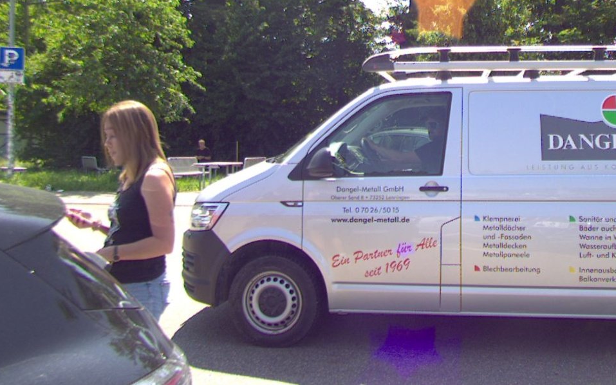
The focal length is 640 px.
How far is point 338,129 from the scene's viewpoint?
460cm

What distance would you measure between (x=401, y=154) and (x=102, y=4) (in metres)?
16.6

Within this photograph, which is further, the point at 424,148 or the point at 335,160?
the point at 424,148

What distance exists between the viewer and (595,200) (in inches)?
163

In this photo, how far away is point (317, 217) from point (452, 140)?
109cm

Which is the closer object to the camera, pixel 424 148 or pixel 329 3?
pixel 424 148

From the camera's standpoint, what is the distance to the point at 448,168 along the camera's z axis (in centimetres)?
439

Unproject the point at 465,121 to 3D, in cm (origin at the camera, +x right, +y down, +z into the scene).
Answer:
(112, -48, 443)

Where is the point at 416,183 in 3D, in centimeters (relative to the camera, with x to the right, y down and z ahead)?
(76, -6, 445)

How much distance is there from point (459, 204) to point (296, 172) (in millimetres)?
1181

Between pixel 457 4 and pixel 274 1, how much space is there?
13795 mm

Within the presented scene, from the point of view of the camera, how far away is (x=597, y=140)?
13.7 ft

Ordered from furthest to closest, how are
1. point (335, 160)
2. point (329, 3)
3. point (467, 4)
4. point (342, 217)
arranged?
point (329, 3), point (467, 4), point (342, 217), point (335, 160)

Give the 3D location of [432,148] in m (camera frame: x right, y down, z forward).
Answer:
(0.92, -0.31, 4.65)

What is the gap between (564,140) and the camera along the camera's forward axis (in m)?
4.22

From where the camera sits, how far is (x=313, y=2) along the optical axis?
86.8 ft

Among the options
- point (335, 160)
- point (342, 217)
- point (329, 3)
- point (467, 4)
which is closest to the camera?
point (335, 160)

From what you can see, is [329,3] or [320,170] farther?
[329,3]

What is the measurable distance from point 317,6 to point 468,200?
22989mm

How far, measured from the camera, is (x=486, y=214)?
170 inches

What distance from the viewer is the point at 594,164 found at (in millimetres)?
4188

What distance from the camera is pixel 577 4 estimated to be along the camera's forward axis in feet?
76.7

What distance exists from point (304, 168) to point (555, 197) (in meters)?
1.76
